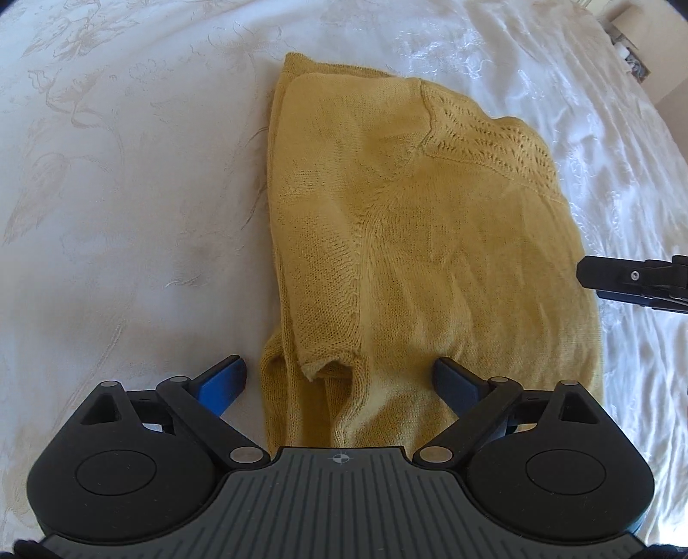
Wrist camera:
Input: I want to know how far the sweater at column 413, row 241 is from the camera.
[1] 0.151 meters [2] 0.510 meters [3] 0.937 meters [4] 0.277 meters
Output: [1] 0.151 meters
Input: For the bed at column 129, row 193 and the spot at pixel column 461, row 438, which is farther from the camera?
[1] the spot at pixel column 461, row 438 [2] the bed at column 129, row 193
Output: [2] the bed at column 129, row 193
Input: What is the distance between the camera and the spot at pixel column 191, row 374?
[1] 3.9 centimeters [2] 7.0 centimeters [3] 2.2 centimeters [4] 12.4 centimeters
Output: [4] 12.4 centimeters
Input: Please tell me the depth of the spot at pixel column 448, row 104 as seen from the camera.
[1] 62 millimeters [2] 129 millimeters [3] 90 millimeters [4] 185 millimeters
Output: [4] 185 millimeters
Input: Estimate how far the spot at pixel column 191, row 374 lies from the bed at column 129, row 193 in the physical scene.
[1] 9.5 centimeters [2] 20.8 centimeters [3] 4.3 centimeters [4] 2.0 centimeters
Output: [1] 9.5 centimeters
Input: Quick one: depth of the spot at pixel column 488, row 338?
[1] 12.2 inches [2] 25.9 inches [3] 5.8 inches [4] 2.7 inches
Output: [3] 5.8 inches
